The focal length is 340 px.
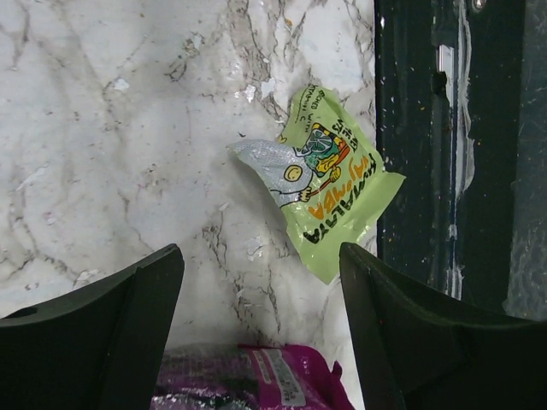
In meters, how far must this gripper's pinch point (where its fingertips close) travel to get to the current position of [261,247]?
0.06

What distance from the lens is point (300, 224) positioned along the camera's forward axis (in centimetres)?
18.6

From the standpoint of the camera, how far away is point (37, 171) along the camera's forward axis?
0.537 ft

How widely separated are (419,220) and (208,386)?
17.7cm

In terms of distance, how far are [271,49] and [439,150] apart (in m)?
0.14

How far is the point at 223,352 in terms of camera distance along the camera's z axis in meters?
0.19

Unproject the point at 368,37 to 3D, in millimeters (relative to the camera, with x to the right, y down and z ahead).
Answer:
(58, -108, 209)

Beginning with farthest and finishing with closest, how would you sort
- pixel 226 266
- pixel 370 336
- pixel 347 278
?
pixel 226 266 > pixel 347 278 > pixel 370 336

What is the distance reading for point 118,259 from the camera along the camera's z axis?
182mm

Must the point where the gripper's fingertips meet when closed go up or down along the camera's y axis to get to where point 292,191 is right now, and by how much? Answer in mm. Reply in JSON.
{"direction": "up", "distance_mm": 28}

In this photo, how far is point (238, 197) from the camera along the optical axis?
198 mm

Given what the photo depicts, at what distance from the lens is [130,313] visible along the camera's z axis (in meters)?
0.10

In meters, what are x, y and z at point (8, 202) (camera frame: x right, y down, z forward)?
(-0.131, -0.004, 0.162)

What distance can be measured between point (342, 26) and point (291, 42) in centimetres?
3.6

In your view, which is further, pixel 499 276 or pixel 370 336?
pixel 499 276

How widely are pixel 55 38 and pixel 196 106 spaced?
0.233 ft

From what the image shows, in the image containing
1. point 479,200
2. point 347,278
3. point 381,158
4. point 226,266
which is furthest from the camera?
point 479,200

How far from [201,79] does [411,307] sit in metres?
0.16

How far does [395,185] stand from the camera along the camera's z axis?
0.22 m

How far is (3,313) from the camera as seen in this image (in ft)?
0.55

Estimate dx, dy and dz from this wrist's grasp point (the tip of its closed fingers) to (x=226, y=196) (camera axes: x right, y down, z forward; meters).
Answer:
(-0.022, -0.026, 0.046)

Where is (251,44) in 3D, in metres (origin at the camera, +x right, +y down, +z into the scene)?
(-0.014, -0.093, 0.187)

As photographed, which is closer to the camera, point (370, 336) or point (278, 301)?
point (370, 336)

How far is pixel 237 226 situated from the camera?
7.87 inches

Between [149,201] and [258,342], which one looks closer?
[149,201]

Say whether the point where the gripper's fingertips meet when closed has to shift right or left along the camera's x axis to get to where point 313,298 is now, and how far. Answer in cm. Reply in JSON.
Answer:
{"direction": "right", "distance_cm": 3.2}

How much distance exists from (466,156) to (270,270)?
16.7cm
